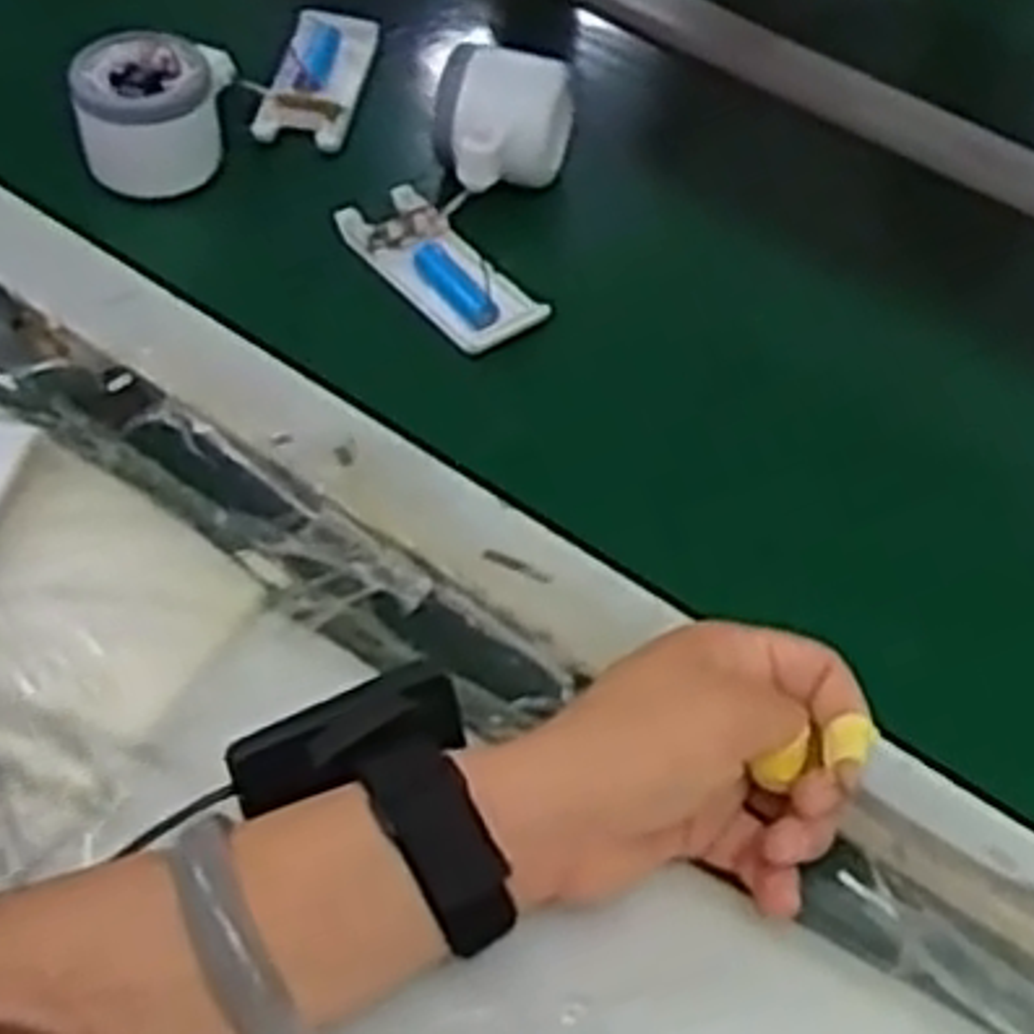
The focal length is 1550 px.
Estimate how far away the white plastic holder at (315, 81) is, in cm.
75.6
